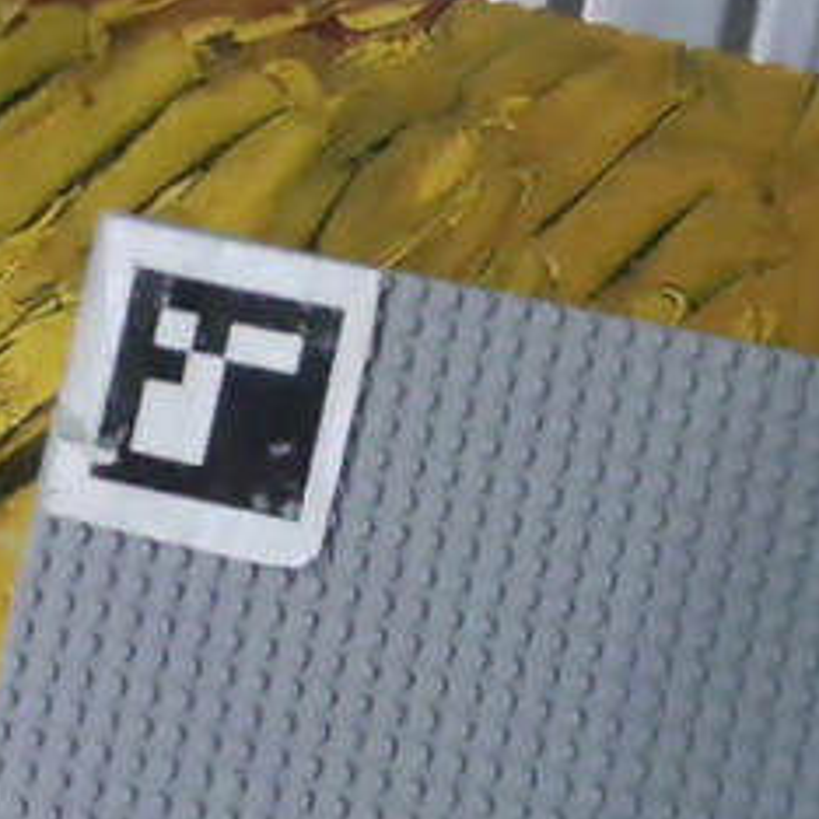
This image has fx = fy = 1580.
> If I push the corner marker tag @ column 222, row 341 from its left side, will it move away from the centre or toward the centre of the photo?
Toward the centre
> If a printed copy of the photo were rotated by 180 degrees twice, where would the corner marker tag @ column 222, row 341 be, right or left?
Left
